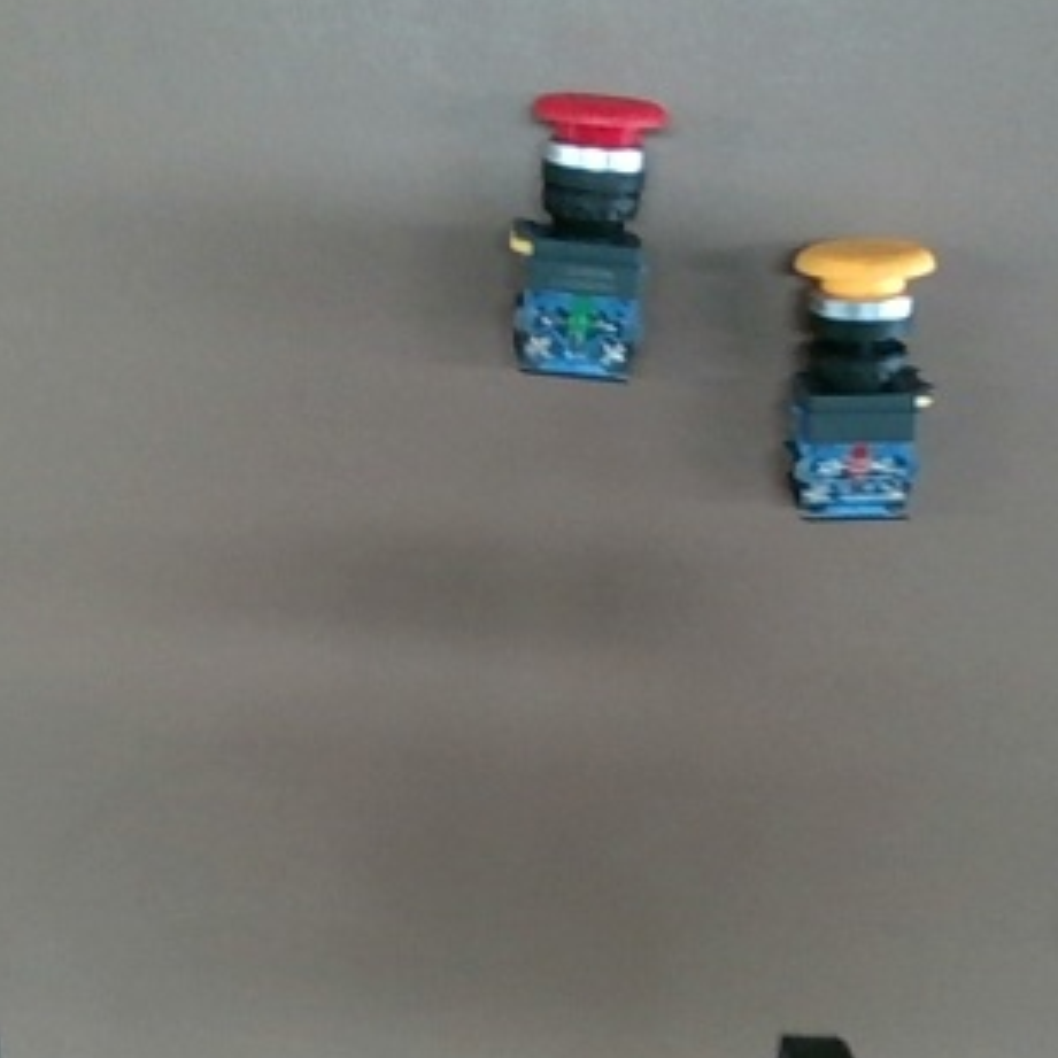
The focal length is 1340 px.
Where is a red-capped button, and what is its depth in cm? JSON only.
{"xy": [591, 122], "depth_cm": 36.9}
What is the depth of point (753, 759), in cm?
46.8
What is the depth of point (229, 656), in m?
0.463
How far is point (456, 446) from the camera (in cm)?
43.2
